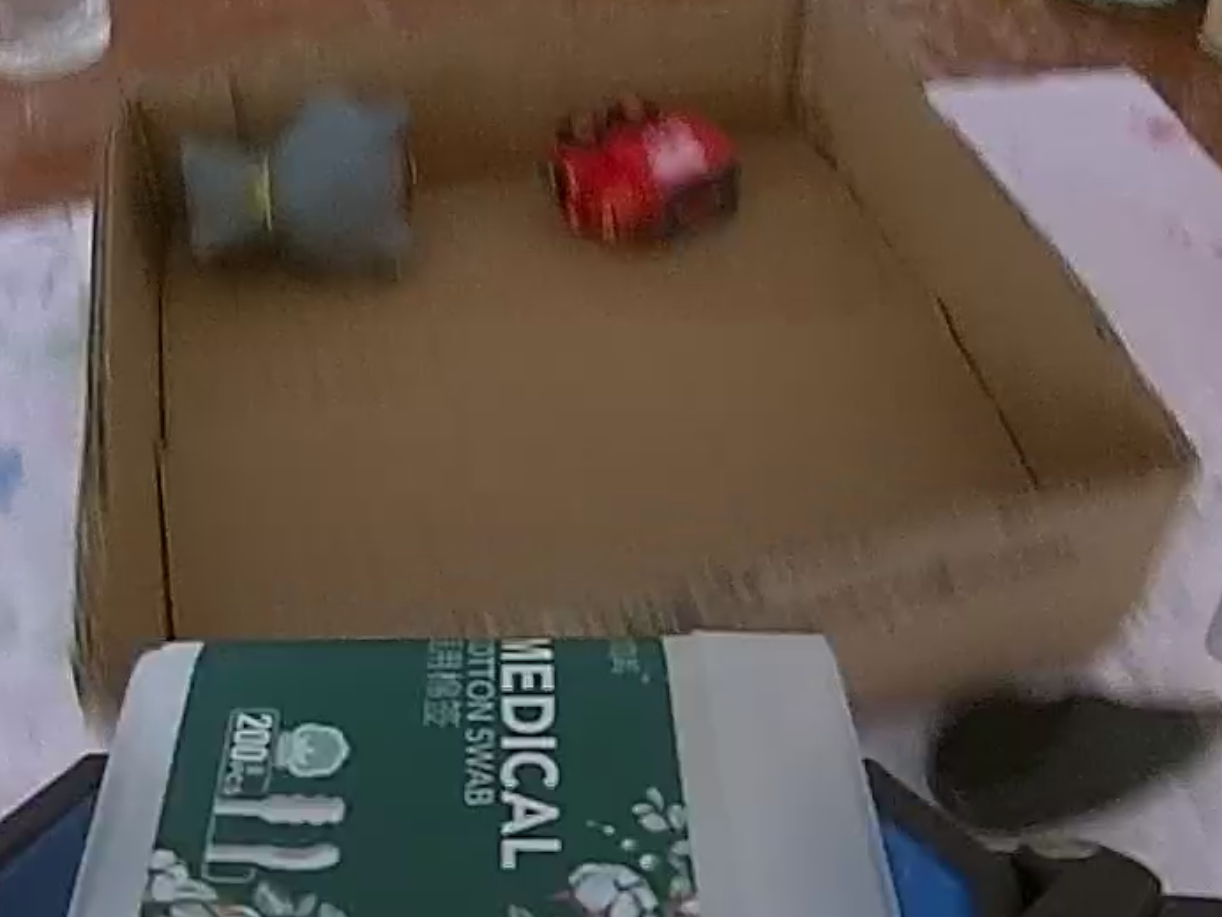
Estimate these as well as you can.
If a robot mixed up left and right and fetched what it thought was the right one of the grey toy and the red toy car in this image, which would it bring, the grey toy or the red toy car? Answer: The grey toy.
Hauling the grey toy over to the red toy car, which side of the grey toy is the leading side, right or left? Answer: Right.
